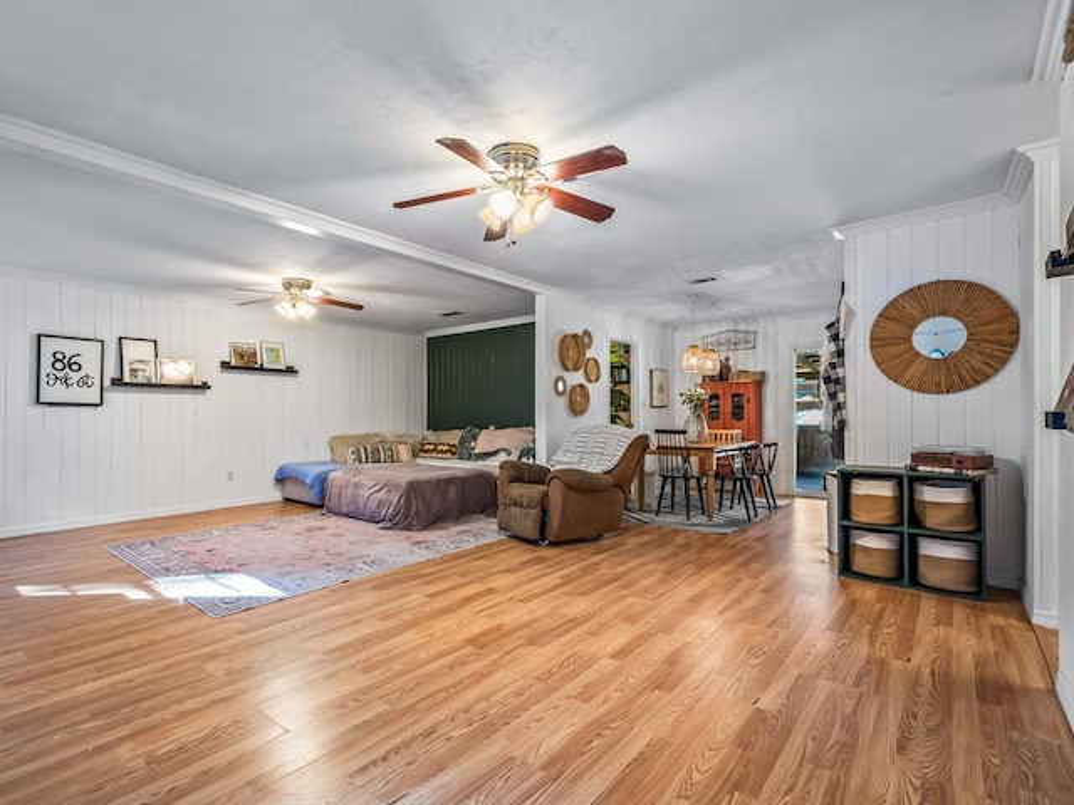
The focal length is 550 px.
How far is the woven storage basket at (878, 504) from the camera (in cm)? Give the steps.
Opposite edges: (848, 501), (900, 501)
Physical size ~ 33.1 cm
Size in pixels = 900 - 848 = 52 px
Depth = focal length * physical size / size in pixels = 550 * 33.1 / 52 = 350.1 cm
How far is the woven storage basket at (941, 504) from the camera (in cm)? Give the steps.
Opposite edges: (913, 507), (976, 507)
Physical size ~ 37.7 cm
Size in pixels = 976 - 913 = 63 px
Depth = focal length * physical size / size in pixels = 550 * 37.7 / 63 = 329.1 cm
